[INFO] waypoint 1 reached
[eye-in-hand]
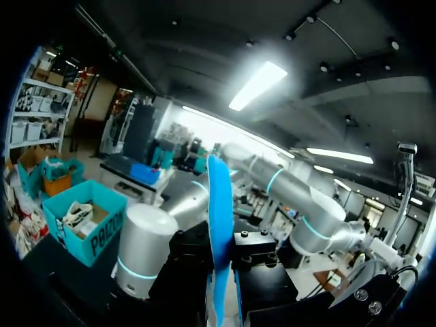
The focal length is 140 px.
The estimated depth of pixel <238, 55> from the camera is 2.08 m.
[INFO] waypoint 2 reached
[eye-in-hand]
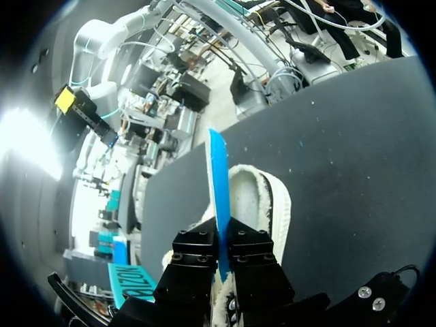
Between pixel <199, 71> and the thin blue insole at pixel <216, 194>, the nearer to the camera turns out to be the thin blue insole at pixel <216, 194>.
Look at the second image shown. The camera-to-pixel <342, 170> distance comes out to 0.11 m.
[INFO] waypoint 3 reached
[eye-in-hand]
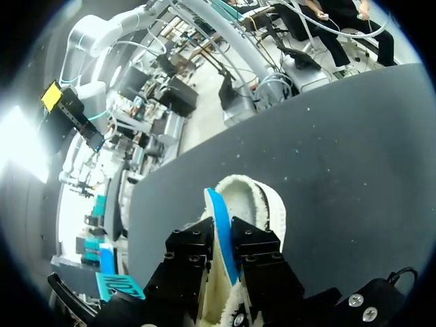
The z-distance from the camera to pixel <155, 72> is 3.47 m.
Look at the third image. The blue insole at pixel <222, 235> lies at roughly 0.10 m from the camera.
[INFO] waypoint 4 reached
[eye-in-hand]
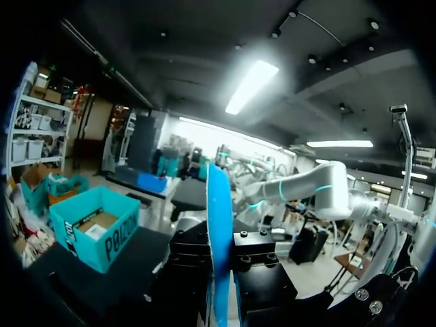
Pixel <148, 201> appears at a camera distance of 1.72 m.
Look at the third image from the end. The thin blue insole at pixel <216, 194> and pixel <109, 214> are 4.32 m apart.
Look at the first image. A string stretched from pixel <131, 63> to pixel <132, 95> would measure 1.17 m.
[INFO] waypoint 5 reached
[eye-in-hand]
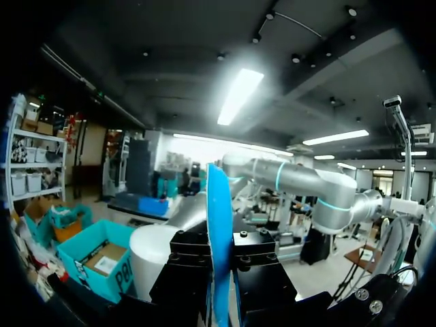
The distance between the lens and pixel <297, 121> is 3.56 m.
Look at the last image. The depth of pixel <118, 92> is 2.27 m.
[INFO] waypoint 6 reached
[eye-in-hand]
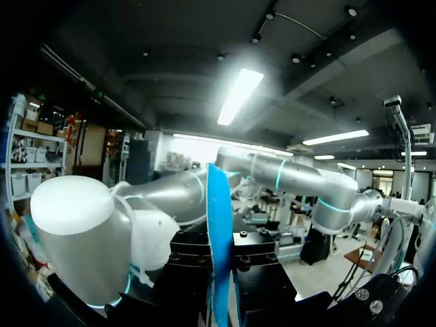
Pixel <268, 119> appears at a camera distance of 3.81 m.
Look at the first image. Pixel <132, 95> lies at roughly 3.45 m from the camera.
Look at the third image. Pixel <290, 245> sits 0.13 m from the camera.
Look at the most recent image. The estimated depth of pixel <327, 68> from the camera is 1.14 m.
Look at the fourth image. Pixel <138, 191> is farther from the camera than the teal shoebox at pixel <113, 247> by 0.96 m.
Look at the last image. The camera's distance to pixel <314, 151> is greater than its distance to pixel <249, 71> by 3.31 m.
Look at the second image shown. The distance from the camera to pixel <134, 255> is 0.96 m.
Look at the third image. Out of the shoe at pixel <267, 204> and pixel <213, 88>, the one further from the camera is pixel <213, 88>.
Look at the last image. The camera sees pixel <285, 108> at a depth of 2.94 m.
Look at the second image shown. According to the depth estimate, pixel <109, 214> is 2.88 m from the camera.
